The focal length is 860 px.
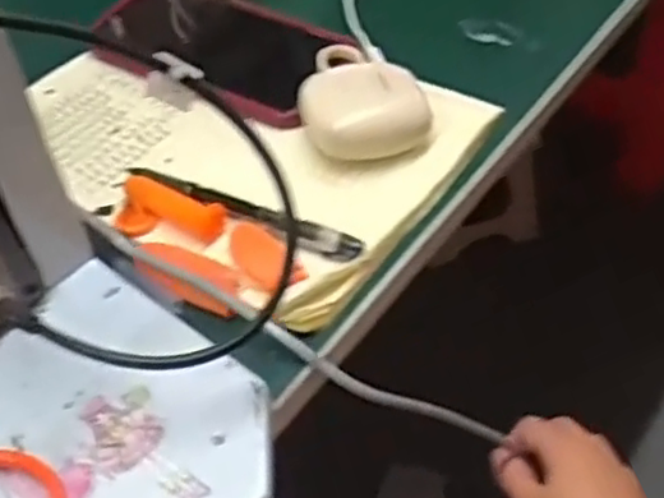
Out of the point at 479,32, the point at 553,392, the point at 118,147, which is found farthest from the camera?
the point at 553,392

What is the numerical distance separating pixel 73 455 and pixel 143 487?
0.035 meters

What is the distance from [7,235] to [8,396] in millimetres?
69

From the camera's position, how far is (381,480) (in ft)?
3.524

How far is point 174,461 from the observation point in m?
0.338

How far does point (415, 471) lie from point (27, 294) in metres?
0.773

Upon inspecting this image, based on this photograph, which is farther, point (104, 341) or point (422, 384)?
point (422, 384)

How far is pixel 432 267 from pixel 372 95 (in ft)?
2.965

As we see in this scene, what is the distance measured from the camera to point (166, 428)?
0.349m

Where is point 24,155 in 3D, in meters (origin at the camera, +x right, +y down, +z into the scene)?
(-0.134, -0.041, 0.375)

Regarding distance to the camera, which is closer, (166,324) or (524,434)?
(166,324)

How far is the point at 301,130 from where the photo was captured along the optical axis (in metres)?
0.464

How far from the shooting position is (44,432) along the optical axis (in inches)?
13.86

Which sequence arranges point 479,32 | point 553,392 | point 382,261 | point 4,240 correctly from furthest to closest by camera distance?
1. point 553,392
2. point 479,32
3. point 382,261
4. point 4,240

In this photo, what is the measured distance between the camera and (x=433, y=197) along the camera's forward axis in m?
0.441

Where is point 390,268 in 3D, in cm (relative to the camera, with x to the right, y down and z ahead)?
(2.8, 0.9, 41.2)

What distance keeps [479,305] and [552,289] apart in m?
0.120

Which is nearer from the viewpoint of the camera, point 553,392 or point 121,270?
point 121,270

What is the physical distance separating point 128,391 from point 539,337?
927 mm

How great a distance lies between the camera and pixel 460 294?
129.8 centimetres

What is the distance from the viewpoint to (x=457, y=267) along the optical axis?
131.2cm

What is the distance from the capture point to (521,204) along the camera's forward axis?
4.129 ft

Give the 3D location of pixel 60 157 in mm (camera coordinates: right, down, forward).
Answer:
(-150, -50, 474)
